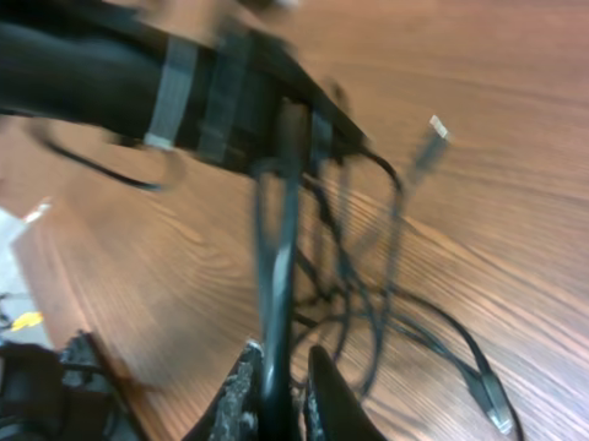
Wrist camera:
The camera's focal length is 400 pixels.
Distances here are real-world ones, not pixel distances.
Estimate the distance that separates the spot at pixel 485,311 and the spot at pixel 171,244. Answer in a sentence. It's about 0.432 m.
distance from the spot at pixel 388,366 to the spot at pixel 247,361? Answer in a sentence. My estimate is 0.324 m.
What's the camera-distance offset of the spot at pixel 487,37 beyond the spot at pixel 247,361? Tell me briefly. Roughly 0.466 m farther from the camera.
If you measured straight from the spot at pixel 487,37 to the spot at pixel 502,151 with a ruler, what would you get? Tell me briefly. roughly 0.210 m
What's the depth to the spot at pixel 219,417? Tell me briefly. Roughly 0.062 m from the viewpoint.
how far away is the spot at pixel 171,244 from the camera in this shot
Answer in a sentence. Its depth is about 0.597 m.
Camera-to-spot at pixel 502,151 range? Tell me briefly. Looks like 0.440 m.
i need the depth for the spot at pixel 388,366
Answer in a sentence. It's 0.370 m away.
